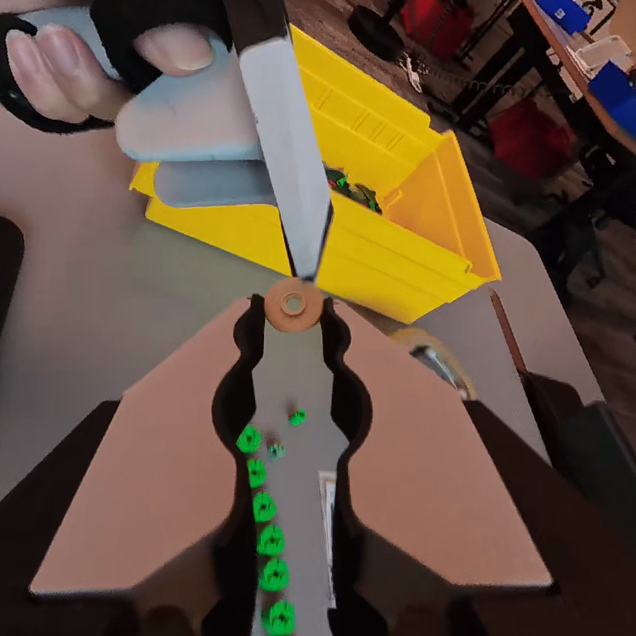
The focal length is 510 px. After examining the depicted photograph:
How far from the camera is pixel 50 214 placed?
336 millimetres

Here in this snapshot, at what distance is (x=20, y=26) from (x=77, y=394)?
0.591 ft

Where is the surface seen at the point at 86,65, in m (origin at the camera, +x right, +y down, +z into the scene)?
(-0.080, -0.085, 0.174)

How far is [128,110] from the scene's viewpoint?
0.517 feet

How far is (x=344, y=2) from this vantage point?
3.246 metres

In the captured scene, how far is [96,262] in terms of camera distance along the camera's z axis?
0.336m

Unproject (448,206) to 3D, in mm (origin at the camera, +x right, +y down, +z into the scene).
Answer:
(128, -109, 516)

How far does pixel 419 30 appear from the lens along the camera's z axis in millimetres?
3537

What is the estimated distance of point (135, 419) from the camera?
8.8 centimetres

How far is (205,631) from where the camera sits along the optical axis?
0.821 ft

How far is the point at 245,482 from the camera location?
0.077 meters

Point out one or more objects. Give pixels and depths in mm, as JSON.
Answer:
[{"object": "tan round plate", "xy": [291, 305], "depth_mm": 149}]
